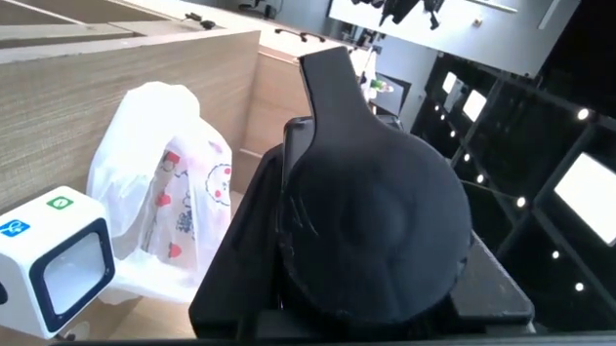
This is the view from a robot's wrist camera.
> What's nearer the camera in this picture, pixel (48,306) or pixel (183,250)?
pixel (48,306)
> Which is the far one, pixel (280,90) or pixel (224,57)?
pixel (280,90)
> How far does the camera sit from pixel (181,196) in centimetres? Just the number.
54.1
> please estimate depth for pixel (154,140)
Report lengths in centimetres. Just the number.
36.4
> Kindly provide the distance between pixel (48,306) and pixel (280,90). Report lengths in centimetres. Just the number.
66.9
